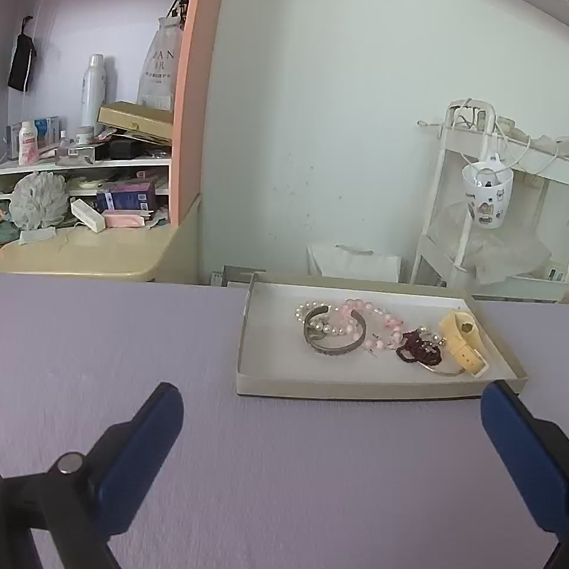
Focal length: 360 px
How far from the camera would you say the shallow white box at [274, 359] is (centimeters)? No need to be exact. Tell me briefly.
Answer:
It's roughly 35 centimetres from the lens.
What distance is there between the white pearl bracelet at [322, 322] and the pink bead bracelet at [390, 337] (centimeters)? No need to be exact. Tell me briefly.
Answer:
Around 8 centimetres.
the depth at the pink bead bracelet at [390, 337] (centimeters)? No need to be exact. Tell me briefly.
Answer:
Maybe 41 centimetres.
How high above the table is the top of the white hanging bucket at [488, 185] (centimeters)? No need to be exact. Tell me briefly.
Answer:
It reaches 19 centimetres.
